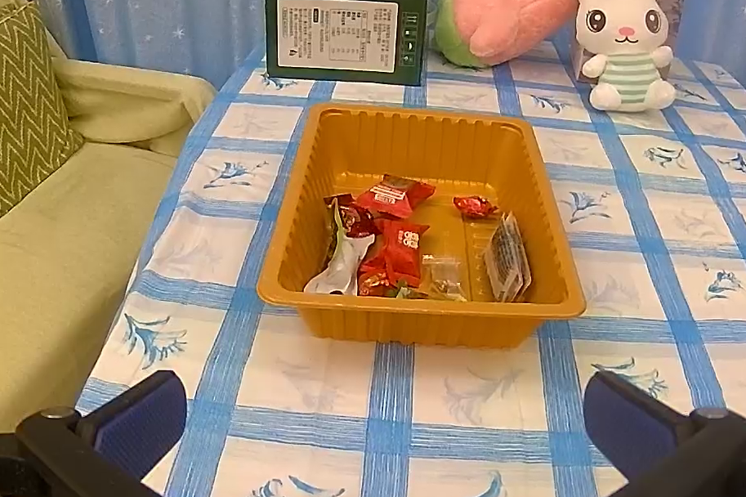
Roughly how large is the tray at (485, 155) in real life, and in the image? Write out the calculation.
Actual size ≈ 21.6 cm
Edge pixels: (278, 216), (566, 238)
Apparent size = √((566 − 278)² + (238 − 216)²) = 289 px
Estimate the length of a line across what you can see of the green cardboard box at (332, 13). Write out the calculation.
Actual size ≈ 20.2 cm
Edge pixels: (267, 10), (426, 19)
Apparent size = √((426 − 267)² + (19 − 10)²) = 159 px
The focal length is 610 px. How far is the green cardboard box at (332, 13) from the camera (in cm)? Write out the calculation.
Depth = focal length × actual size ÷ apparent size = 610 × 20.2 ÷ 159 = 77.5 cm
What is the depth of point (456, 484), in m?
0.351
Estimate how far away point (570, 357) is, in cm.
43.6
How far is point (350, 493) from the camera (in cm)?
34.3
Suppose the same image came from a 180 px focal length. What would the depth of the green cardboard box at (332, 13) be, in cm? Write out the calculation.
Depth = focal length × actual size ÷ apparent size = 180 × 20.2 ÷ 159 = 22.9 cm
